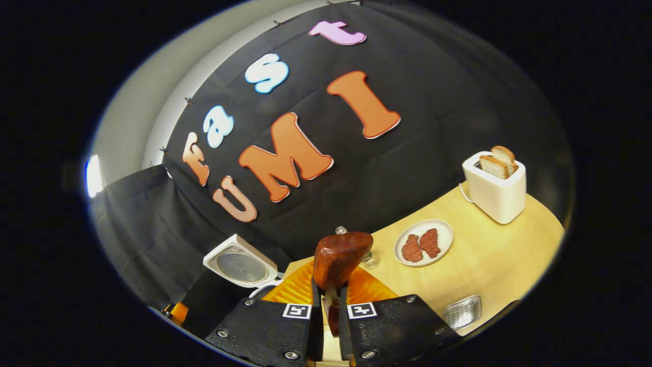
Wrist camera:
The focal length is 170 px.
> which one is more distant the point at (x=315, y=279) or the point at (x=205, y=209)
The point at (x=205, y=209) lies farther out.
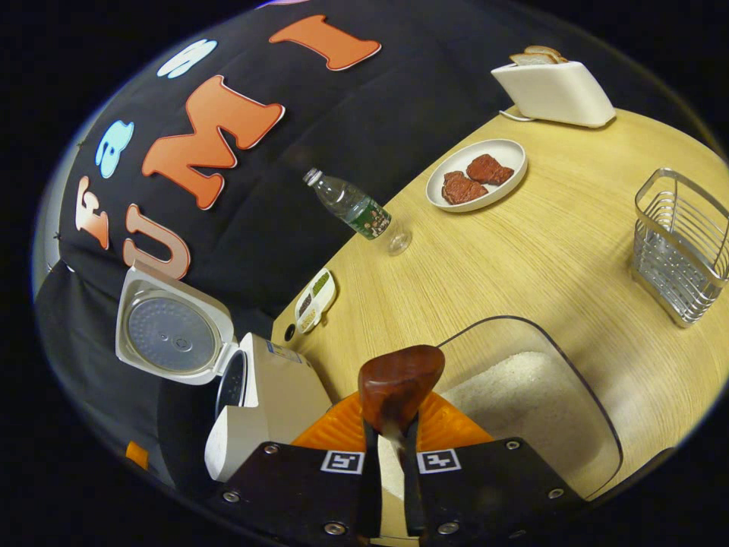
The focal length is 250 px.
> which one is more distant the point at (x=577, y=255) or the point at (x=398, y=124)
The point at (x=398, y=124) lies farther out.
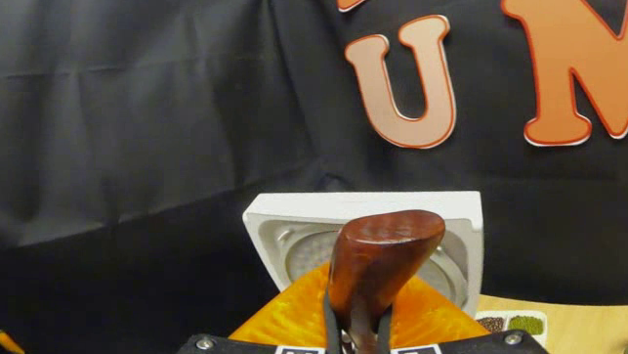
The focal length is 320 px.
> which one is more distant the point at (x=317, y=347) or the point at (x=102, y=62)
The point at (x=102, y=62) lies farther out.
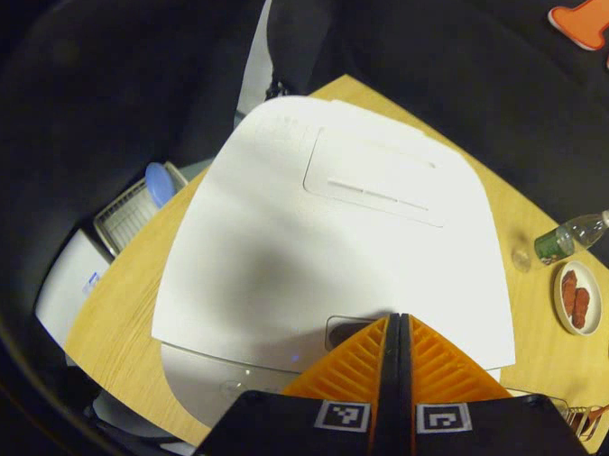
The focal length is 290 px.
> which one is more distant the point at (x=378, y=45) or the point at (x=327, y=28)
The point at (x=327, y=28) lies farther out.
